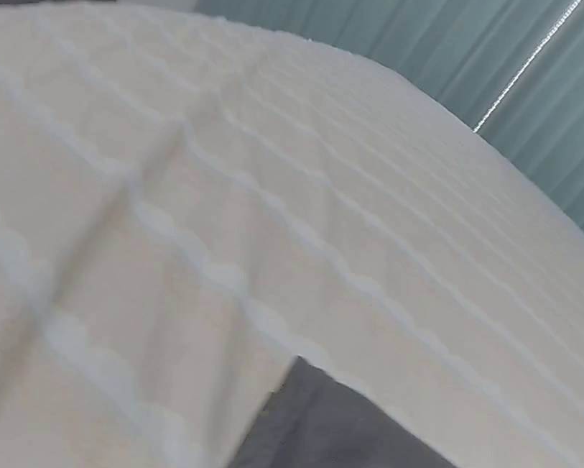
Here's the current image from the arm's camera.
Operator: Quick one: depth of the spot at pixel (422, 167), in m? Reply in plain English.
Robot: Approximately 0.489 metres.
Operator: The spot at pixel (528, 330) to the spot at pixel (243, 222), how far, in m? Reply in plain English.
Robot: Approximately 0.268 metres.
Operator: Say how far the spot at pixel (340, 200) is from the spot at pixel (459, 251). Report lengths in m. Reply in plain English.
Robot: Straight line: 0.135 metres.
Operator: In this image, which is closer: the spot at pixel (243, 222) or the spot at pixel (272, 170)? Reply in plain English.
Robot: It's the spot at pixel (243, 222).
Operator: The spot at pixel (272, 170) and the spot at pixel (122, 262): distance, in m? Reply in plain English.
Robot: roughly 0.149 metres
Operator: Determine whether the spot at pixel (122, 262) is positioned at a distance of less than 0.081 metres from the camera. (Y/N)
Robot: N.
